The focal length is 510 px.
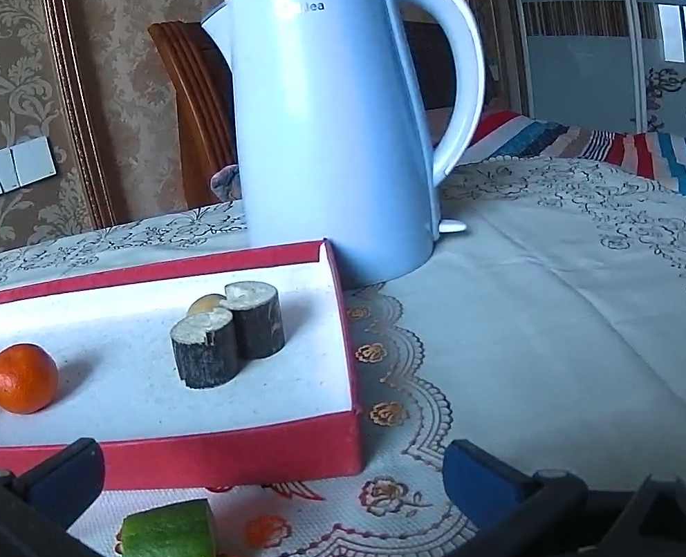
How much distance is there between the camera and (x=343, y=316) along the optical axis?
10.48 inches

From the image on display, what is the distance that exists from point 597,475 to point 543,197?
0.408m

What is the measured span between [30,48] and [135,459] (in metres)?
1.074

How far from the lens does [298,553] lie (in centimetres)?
16.7

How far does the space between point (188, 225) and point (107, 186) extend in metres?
0.651

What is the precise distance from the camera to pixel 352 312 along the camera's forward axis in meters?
0.337

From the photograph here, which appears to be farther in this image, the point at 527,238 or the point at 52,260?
the point at 52,260

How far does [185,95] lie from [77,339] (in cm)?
98.5

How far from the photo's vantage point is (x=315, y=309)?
1.099 ft

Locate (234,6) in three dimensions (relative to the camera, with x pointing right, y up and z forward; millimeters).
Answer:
(-73, 202, 336)

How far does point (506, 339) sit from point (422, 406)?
0.249ft

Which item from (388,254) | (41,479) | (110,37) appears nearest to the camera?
(41,479)

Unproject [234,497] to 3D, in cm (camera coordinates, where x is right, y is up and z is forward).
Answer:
(-4.3, -9.0, 19.5)

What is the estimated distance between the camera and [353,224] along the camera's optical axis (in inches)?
14.57

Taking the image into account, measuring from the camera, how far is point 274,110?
0.355 meters

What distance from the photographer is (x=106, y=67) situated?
108.3 centimetres

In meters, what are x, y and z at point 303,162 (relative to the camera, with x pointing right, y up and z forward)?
(-0.027, 0.083, 0.360)

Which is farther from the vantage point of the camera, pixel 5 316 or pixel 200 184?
pixel 200 184

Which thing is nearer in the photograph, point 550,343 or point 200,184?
point 550,343

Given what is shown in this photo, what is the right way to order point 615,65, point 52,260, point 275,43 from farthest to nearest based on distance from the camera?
point 615,65
point 52,260
point 275,43

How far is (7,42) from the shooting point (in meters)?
0.838

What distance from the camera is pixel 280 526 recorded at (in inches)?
7.07

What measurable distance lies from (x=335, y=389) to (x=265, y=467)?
6.9 cm
